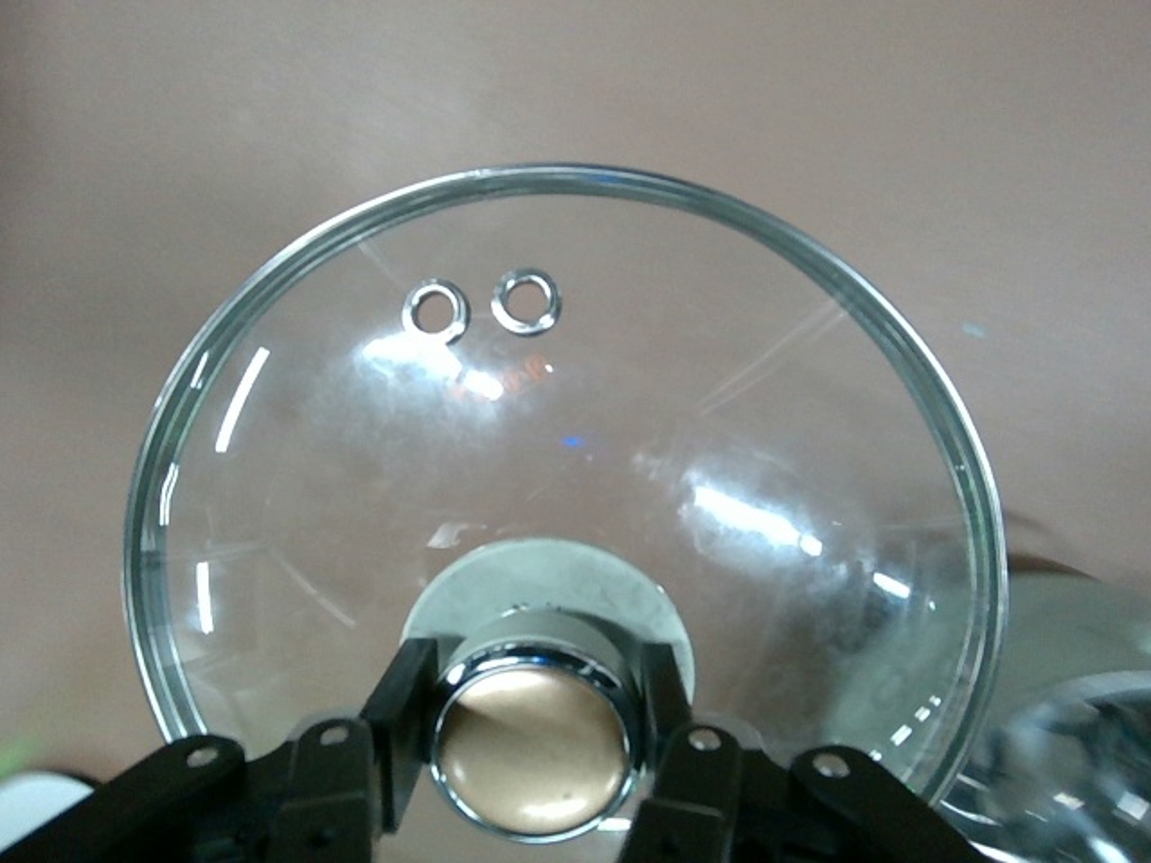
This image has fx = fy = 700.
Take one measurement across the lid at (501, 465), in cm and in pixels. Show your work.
Physical size ~ 23.1 cm
Endpoints: (145, 442), (995, 498)
Size in the image = sqrt((995 - 145)**2 + (498 - 442)**2) = 852 px
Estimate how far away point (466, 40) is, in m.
0.423
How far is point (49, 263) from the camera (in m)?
0.475
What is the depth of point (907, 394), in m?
0.188
